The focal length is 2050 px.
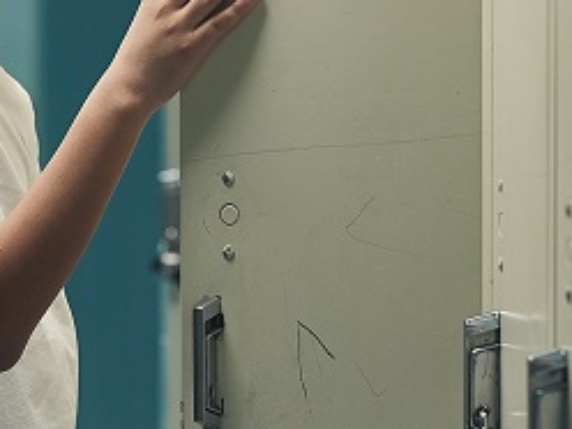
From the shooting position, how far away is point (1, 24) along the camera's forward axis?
18.8 ft

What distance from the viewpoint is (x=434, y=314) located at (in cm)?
225

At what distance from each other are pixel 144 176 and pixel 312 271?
3.55 metres

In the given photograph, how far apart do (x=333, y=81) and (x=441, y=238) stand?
0.21 metres

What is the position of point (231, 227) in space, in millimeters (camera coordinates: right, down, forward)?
(-59, 14, 2214)

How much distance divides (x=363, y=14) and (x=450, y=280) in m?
0.30

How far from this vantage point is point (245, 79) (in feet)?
7.15

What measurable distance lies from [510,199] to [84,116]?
0.42 meters

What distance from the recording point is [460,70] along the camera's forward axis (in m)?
2.22

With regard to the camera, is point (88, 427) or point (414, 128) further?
point (88, 427)

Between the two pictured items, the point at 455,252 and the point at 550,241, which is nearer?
the point at 550,241

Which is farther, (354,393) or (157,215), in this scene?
(157,215)

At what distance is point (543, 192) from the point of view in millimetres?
1814

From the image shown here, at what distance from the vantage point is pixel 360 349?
225 cm

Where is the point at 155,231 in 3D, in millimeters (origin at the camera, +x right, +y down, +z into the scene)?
(-370, 49, 5817)

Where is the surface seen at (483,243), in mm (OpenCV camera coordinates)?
(210, 31, 2213)

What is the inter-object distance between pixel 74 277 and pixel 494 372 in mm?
3708

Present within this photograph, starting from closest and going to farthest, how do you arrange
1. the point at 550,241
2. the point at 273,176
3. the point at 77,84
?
1. the point at 550,241
2. the point at 273,176
3. the point at 77,84

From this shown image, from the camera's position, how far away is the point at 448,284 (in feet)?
7.35

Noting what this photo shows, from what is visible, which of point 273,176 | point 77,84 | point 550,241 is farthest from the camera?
point 77,84

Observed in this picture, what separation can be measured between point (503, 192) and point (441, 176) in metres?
0.21

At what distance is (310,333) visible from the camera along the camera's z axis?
2.24 m

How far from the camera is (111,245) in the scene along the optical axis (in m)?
5.76
